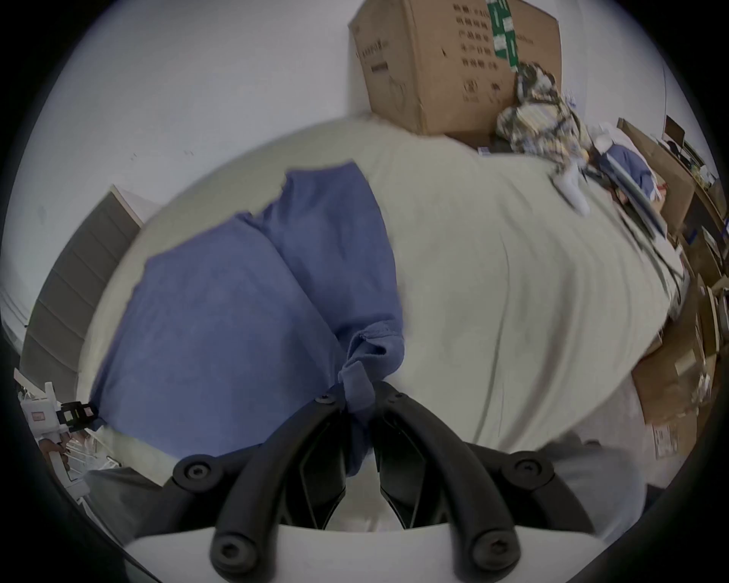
Input: Estimate the distance from the camera to the spot at <432, 385>. A rough figure will do.
Output: Around 15cm
Input: In this photo, does the spot at <406, 282> lie less than 13cm from the point the shot was taken from? True or false?
Output: False
Input: Give the depth of the spot at <430, 207> relative to the camera. A rough figure will do.
Output: Around 26cm
Input: What distance is the spot at <270, 183> from the camera at? A rough figure will do.
Output: Around 42cm
Input: Let me know whether the spot at <334, 262> is farther from the camera than 10cm. True or false?
Output: True
